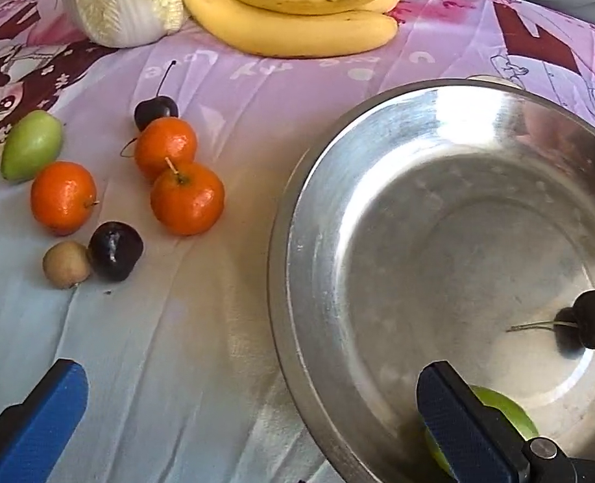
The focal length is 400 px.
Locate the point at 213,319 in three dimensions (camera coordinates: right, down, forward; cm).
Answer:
(-3.6, 3.5, 17.0)

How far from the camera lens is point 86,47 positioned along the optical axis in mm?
302

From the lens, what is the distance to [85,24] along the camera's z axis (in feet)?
0.84

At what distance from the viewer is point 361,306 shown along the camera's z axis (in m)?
0.17

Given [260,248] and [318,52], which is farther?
[318,52]

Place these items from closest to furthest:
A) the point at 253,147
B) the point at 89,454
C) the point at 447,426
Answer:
the point at 447,426 < the point at 89,454 < the point at 253,147

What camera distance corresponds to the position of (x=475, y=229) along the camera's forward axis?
0.20 metres

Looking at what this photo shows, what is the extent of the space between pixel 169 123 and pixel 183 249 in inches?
2.77

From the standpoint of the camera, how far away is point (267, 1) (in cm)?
24.5

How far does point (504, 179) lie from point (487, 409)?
0.17 m

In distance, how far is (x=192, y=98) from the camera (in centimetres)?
24.9

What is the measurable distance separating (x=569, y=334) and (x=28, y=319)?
0.28m

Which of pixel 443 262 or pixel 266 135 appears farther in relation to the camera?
pixel 266 135

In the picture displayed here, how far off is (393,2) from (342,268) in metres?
0.25

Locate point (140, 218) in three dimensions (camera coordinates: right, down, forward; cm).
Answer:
(-8.4, -1.2, 20.2)

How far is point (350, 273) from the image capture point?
18.2 cm

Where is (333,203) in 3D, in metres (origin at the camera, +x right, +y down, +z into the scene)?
(0.017, -0.017, 0.186)

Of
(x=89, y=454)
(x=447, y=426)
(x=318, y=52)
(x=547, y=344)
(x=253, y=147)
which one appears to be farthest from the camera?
(x=318, y=52)

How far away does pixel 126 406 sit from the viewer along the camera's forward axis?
0.488 feet

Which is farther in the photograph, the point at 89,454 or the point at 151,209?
the point at 151,209

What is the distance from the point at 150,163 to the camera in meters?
0.20

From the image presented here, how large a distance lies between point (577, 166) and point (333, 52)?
18.7cm

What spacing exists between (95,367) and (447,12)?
0.39m
